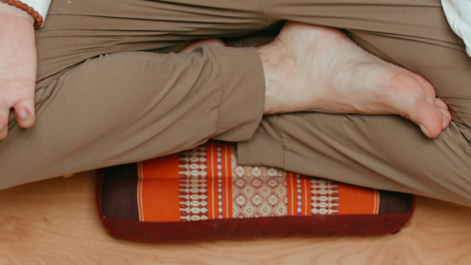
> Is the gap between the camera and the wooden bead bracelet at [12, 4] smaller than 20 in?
Nope
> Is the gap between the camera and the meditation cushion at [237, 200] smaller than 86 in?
Yep
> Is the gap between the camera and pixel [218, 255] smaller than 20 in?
Nope
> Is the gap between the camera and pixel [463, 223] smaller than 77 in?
Yep
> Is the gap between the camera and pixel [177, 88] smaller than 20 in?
Nope
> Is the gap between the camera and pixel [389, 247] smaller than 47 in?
Yep
